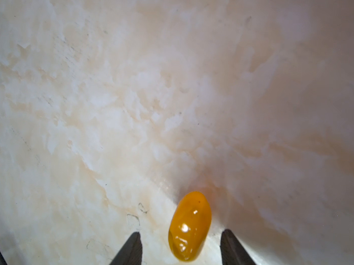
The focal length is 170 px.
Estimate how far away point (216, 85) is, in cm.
10.0
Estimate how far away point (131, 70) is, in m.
0.125
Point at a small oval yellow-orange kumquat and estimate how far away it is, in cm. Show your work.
Position in the image: (189, 226)
Endpoints: (171, 219), (207, 232)
Apparent span = sqrt((207 - 171)**2 + (232 - 219)**2) = 38 px
Real span ~ 2.1 cm
Distance from the camera = focal length * real span / apparent span = 170 * 2.1 / 38 = 9.4 cm
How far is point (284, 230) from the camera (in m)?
0.091
